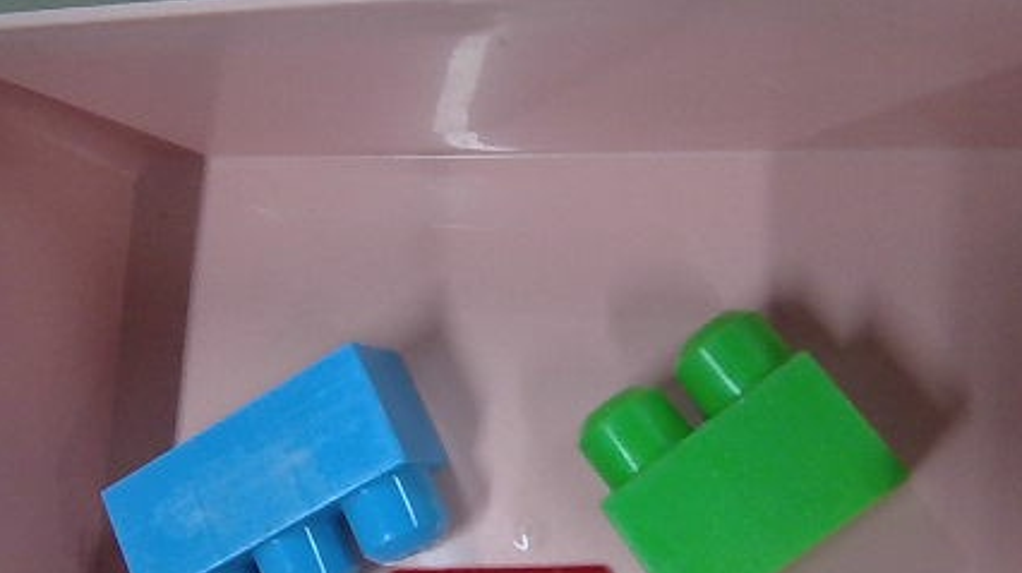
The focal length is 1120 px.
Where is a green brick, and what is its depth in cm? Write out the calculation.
Position in the image: (723, 499)
Endpoints: (623, 538), (834, 383)
Span in the image = √((834 − 623)² + (538 − 383)²) = 262 px
Physical span ≈ 6.2 cm
Distance from the camera = focal length × physical span / span in the image = 1120 × 6.2 / 262 = 26.5 cm
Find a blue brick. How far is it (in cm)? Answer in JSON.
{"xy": [255, 516], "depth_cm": 31.7}
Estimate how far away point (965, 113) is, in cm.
26.5
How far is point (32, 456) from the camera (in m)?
0.344
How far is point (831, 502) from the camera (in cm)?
25.9
